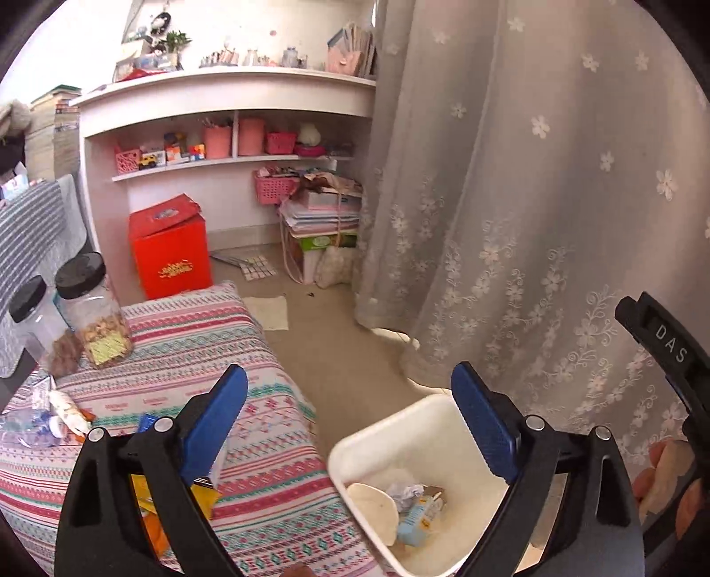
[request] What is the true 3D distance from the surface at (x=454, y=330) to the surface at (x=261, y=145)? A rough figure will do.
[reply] 913 mm
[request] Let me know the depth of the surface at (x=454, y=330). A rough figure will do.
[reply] 550 mm
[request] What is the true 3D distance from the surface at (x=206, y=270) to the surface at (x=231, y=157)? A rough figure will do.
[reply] 426 mm
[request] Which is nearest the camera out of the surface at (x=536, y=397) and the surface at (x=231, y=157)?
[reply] the surface at (x=536, y=397)
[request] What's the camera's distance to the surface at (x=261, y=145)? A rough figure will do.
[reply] 887 mm
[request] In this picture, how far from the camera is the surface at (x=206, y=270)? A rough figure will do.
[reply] 846 mm
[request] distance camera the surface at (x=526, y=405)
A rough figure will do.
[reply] 383 mm
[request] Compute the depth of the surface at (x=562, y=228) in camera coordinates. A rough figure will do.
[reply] 358 mm
